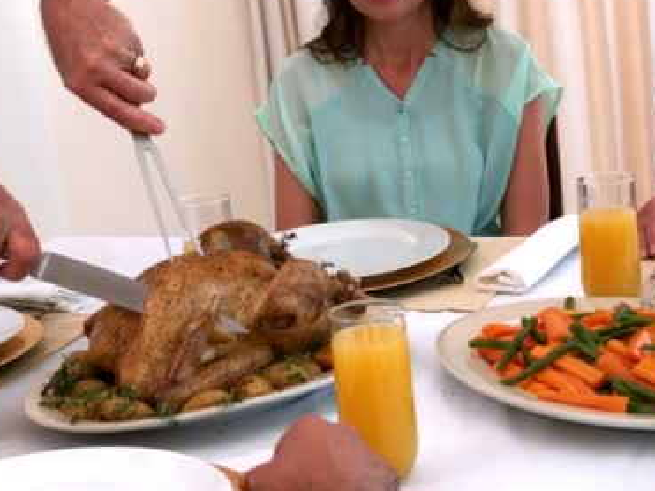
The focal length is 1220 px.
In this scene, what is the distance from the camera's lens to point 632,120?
3.49 m

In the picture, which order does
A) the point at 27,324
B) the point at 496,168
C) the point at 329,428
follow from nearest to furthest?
the point at 329,428
the point at 27,324
the point at 496,168

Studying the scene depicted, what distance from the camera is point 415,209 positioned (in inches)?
101

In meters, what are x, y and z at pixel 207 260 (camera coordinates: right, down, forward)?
(-0.13, 0.02, 1.35)

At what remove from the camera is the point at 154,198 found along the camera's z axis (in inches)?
58.6

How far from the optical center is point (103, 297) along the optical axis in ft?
4.37

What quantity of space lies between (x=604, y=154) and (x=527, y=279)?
202 centimetres

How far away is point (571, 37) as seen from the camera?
3467mm

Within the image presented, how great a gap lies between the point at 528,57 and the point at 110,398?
5.01 ft

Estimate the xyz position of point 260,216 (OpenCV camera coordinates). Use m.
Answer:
(-0.23, -0.10, 4.13)

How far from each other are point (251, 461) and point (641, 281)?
642mm

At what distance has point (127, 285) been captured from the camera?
1.34 metres

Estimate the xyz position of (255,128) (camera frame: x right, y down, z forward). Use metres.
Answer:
(-0.24, -0.39, 4.03)

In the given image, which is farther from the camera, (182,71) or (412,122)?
(182,71)

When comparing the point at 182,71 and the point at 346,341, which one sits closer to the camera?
the point at 346,341

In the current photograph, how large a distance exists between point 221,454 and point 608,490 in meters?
0.38

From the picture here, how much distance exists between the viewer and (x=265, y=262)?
1396mm

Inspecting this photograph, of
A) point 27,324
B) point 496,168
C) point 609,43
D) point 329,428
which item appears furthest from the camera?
point 609,43

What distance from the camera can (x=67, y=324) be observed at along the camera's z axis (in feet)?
5.51

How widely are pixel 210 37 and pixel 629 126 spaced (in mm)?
1327

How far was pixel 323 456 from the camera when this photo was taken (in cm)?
100

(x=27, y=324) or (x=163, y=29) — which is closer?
(x=27, y=324)

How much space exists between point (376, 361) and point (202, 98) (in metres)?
2.89
